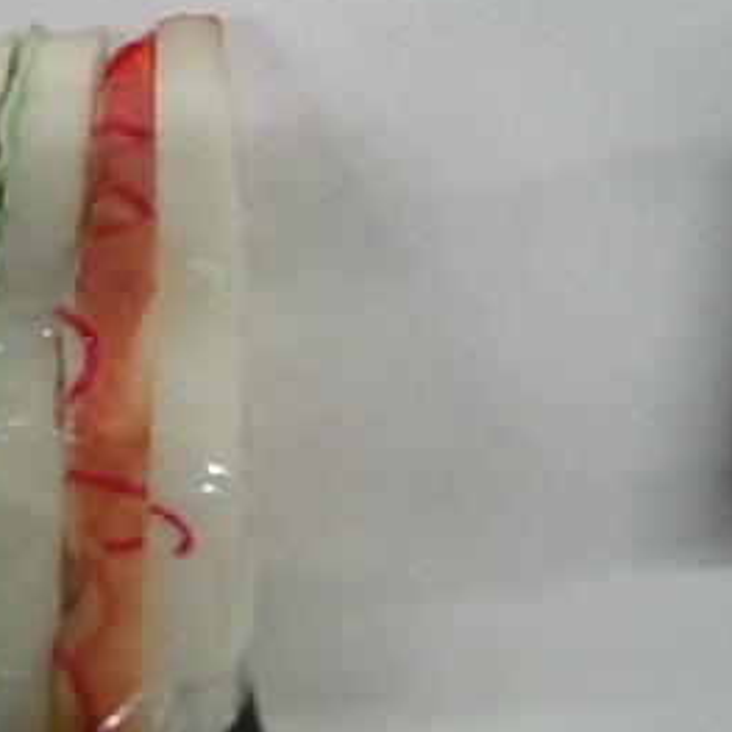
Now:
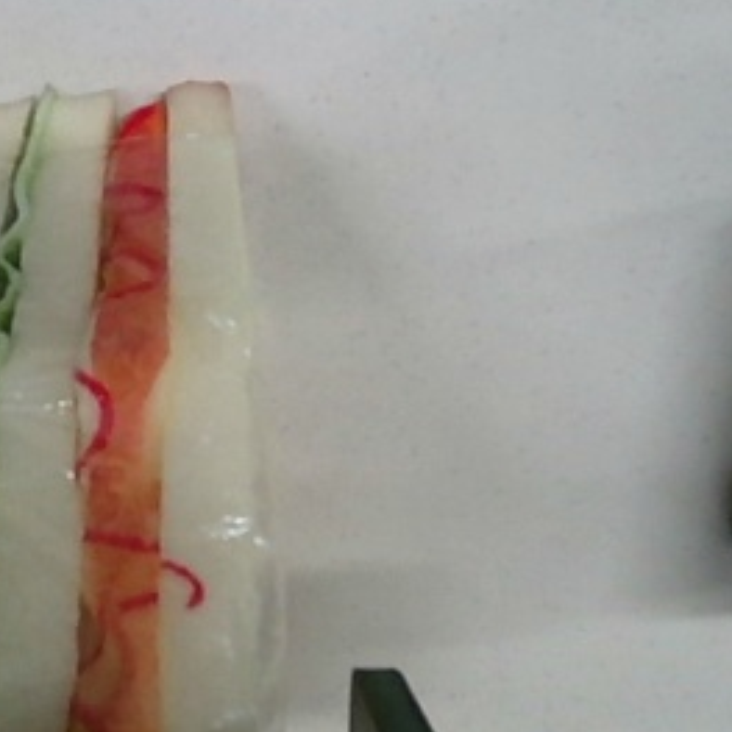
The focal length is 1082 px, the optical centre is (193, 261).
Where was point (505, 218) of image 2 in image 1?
[508, 156]
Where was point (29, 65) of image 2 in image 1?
[15, 4]
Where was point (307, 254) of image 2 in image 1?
[304, 197]
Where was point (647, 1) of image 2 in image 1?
out of view
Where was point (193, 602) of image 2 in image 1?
[181, 549]
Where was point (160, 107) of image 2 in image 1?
[148, 42]
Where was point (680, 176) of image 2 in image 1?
[690, 110]
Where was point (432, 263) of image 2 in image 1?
[434, 204]
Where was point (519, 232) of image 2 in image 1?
[523, 171]
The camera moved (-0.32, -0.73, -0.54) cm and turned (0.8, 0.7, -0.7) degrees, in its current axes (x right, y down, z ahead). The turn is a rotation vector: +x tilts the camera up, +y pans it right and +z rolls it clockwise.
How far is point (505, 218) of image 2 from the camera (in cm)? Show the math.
In image 1: (508, 156)
Lens distortion: small
Without the rotation = (508, 156) rotated by (-0.8, -0.7, 0.7) degrees = (494, 175)
Parallax in y = 175 - 218 = -43 px
Pixels from centre = 175 - 261 = -86 px
Depth = (focal length * move down - pixels from centre * move ahead) / parallax = (1082 * (-0.73) - (-86) * (-0.54)) / (-43) = (-789.86 - 46.44) / (-43) = -836.3 / (-43) = 19.4 cm
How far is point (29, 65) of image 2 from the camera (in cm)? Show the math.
In image 1: (15, 4)
Lens distortion: small
Without the rotation = (15, 4) rotated by (-0.8, -0.7, 0.7) degrees = (5, 17)
Parallax in y = 17 - 65 = -48 px
Pixels from centre = 17 - 261 = -244 px
Depth = (focal length * move down - pixels from centre * move ahead) / parallax = (1082 * (-0.73) - (-244) * (-0.54)) / (-48) = (-789.86 - 131.76) / (-48) = -921.62 / (-48) = 19.2 cm
